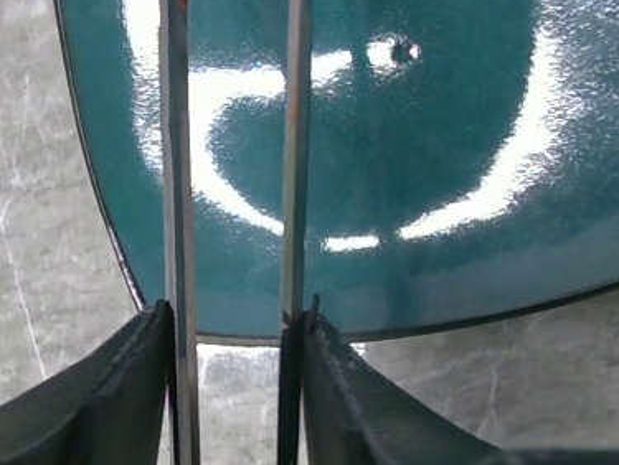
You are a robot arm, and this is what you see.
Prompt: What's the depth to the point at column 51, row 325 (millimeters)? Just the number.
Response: 262

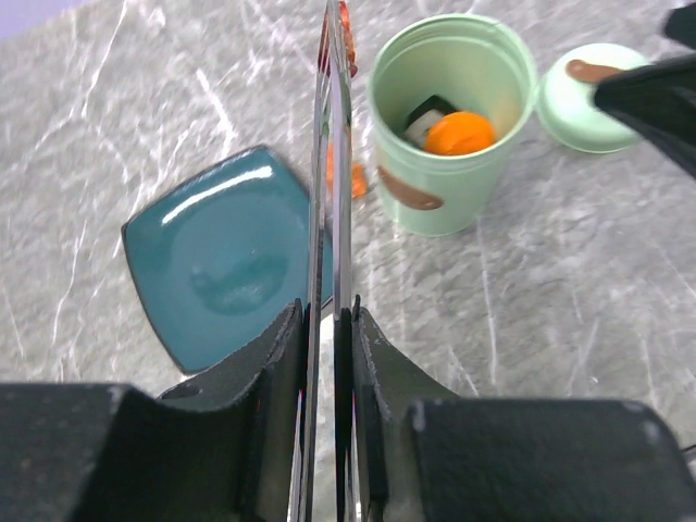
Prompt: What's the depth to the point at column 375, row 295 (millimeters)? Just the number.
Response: 396

